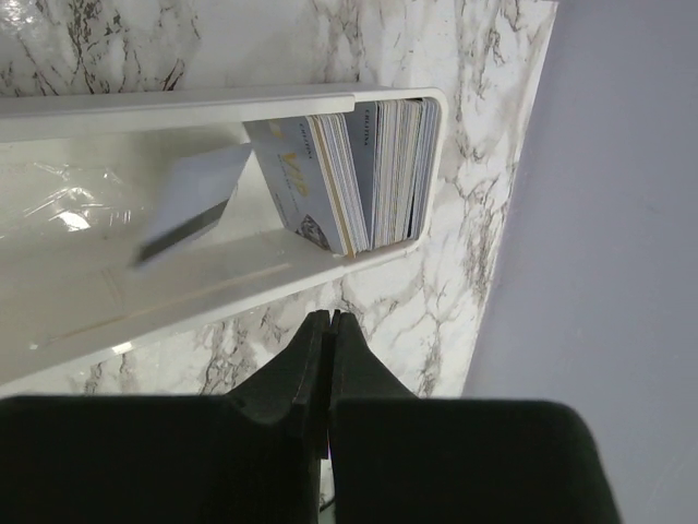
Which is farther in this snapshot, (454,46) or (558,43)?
(558,43)

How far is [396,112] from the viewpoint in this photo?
0.720ft

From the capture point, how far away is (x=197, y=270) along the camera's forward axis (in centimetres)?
22.4

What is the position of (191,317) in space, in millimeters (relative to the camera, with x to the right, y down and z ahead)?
(-73, 22, 192)

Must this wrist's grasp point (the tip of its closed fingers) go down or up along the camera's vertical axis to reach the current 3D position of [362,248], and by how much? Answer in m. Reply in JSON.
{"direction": "up", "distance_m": 0.030}

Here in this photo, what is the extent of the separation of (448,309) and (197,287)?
317mm

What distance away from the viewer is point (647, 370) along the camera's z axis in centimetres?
40.0

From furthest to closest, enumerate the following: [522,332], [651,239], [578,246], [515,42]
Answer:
[522,332] → [578,246] → [651,239] → [515,42]

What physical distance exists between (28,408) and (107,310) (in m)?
0.18

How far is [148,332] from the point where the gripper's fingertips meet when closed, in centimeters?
8.9

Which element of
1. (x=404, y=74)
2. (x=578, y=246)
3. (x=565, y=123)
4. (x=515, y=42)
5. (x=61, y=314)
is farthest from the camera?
(x=578, y=246)

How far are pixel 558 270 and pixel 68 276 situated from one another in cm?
42.8

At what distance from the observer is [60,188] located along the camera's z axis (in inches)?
7.31

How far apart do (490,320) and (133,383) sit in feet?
1.36

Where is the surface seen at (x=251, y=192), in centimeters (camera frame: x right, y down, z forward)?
(-5.8, -4.3, 24.6)

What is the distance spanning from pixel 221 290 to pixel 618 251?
0.36m

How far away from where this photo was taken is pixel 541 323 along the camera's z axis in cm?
48.2

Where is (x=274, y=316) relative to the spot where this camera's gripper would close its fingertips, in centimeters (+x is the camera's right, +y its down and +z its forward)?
(-5.0, 1.6, 15.9)

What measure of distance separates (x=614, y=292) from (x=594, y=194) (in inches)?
3.74

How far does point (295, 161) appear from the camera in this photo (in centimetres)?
21.2

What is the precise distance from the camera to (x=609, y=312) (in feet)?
1.36

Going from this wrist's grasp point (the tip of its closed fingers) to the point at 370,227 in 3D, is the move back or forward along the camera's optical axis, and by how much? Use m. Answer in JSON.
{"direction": "forward", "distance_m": 0.095}

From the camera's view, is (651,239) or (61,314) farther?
(651,239)

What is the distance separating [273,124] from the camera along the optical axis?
206mm

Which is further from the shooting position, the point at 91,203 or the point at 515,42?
the point at 515,42

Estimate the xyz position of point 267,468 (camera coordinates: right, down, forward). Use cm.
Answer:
(-1.0, 2.4, 5.1)

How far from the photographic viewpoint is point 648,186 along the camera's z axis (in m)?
0.36
